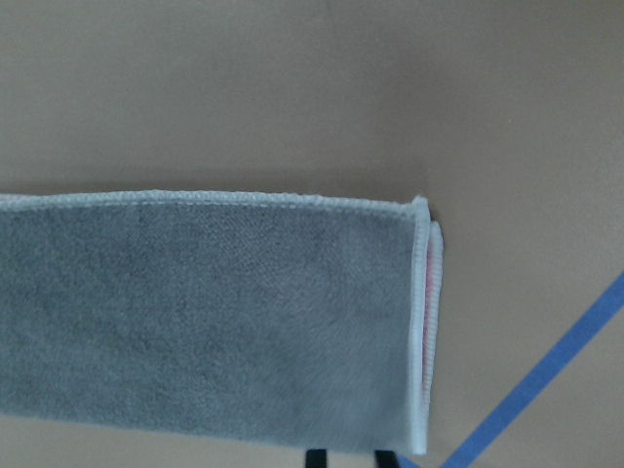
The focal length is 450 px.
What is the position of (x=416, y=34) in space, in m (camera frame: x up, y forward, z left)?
(0.077, 0.175, -0.041)

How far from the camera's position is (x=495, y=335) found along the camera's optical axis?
0.659 ft

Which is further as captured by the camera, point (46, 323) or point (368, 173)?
point (46, 323)

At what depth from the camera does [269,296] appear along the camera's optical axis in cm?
19.8

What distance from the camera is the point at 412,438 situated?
21.1 centimetres

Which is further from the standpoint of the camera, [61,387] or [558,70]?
[61,387]

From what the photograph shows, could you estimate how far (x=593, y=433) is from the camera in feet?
0.676

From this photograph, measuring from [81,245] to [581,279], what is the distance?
8.64 inches

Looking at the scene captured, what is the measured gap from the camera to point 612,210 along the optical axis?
0.593ft

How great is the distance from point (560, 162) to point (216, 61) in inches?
5.72

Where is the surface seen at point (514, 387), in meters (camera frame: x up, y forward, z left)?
(-0.071, 0.206, -0.092)

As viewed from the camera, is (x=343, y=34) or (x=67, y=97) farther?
(x=67, y=97)

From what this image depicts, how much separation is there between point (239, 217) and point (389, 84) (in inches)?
3.29

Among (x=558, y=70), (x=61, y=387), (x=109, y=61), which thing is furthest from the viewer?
(x=61, y=387)

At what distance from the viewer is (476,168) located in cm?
18.4

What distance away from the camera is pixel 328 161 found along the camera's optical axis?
0.191m

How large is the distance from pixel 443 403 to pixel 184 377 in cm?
12.3

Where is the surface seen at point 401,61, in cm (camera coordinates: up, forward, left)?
(6.8, 17.8, -3.5)

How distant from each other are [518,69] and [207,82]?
0.410 ft

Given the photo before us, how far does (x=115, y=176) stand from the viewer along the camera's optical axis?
206 millimetres

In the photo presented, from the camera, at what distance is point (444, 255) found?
19.5cm

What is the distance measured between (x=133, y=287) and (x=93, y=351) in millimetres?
40

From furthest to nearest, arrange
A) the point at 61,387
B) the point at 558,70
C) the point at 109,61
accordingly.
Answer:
the point at 61,387
the point at 109,61
the point at 558,70
